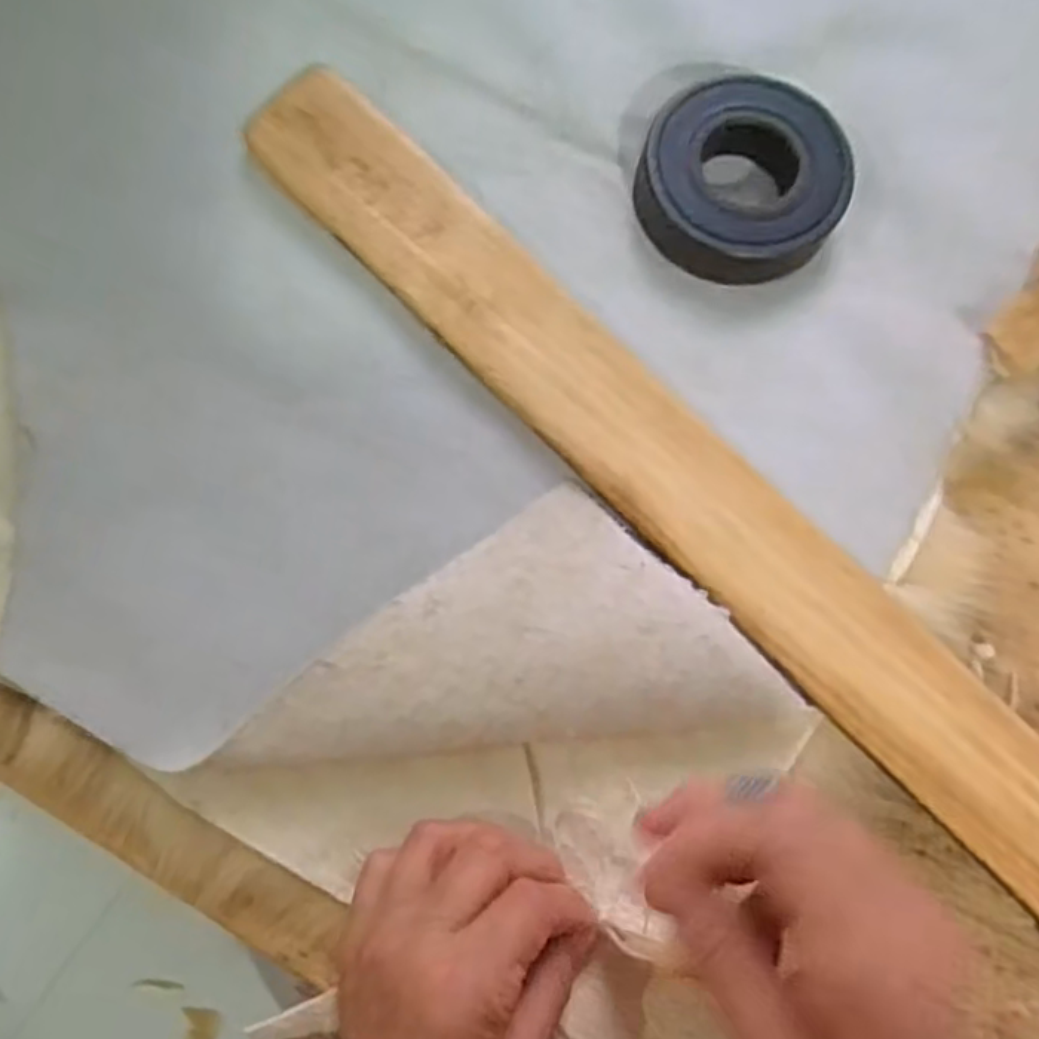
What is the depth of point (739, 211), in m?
0.369
